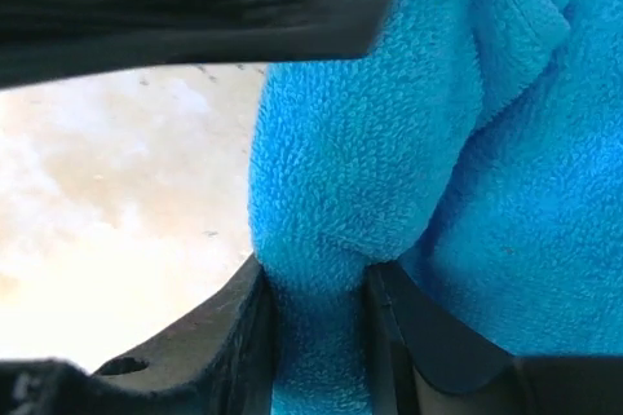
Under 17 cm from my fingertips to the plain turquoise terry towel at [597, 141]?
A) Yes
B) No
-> A) Yes
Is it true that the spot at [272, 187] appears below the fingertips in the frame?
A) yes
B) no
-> B) no
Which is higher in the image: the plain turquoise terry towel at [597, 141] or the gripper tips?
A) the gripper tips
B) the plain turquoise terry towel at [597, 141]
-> B) the plain turquoise terry towel at [597, 141]
